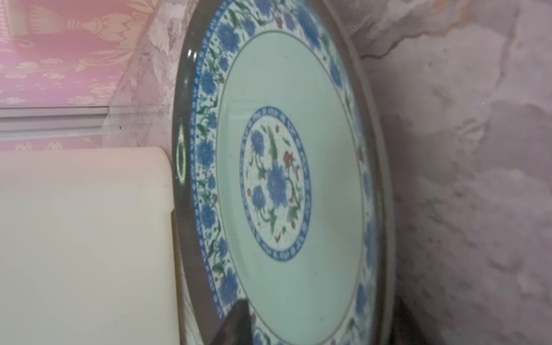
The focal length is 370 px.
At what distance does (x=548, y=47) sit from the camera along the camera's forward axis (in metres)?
0.059

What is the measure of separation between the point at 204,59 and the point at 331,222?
9.8cm

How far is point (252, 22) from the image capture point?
139 millimetres

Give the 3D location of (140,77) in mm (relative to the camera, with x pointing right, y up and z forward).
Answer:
(-124, 85, 349)

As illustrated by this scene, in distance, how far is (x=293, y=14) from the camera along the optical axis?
0.366 feet

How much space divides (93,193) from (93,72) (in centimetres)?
32.5

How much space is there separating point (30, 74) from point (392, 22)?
53.0 cm

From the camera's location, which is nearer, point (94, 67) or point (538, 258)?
point (538, 258)

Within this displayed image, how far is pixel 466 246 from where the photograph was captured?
0.260 feet

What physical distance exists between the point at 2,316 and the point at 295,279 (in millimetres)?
170

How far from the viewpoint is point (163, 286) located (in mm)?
266

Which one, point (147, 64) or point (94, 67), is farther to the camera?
point (94, 67)

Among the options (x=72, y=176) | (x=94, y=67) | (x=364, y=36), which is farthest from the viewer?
(x=94, y=67)

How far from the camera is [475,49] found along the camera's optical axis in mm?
70

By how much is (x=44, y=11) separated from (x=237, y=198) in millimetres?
293

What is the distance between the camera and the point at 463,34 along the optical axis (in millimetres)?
72

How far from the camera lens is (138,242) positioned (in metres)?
0.258

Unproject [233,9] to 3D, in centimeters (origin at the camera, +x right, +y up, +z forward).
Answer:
(-1.7, 6.1, 14.3)

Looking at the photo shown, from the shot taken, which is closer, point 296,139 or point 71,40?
point 296,139

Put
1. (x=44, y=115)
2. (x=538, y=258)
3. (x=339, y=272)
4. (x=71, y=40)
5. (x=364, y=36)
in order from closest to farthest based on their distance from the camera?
(x=538, y=258) < (x=364, y=36) < (x=339, y=272) < (x=71, y=40) < (x=44, y=115)

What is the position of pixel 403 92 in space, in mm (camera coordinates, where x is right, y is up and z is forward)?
(32, 19, 88)

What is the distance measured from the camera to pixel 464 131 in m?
0.076
